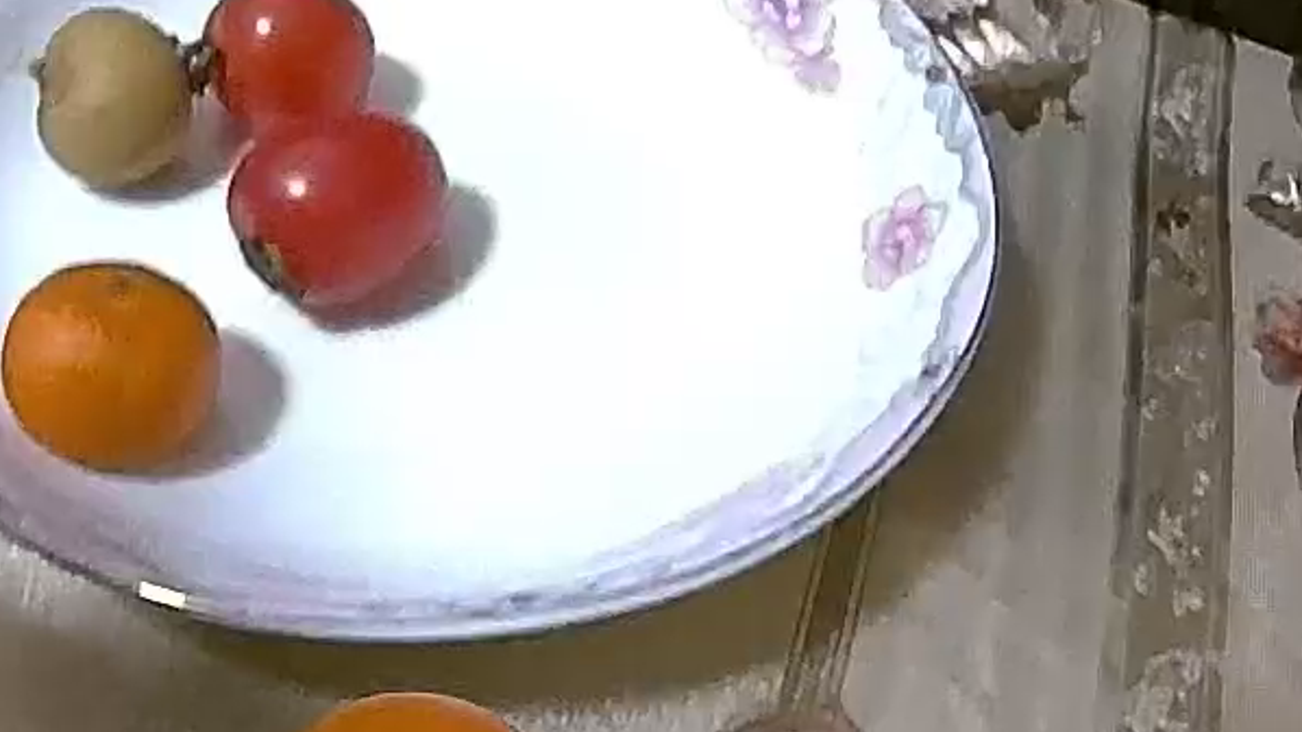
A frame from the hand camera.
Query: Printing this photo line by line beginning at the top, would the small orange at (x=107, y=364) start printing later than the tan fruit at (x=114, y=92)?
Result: Yes
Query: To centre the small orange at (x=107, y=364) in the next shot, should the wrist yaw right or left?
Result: Left
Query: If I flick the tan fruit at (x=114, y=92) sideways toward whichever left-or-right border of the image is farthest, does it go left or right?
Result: Right
